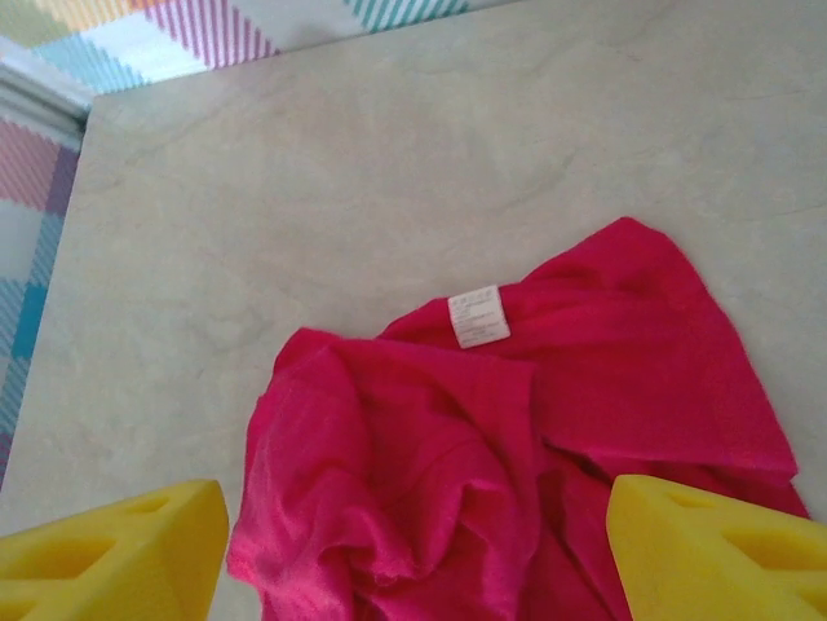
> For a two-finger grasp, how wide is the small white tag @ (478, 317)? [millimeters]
30
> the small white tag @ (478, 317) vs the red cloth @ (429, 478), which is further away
small white tag
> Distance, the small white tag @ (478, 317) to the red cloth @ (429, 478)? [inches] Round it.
4
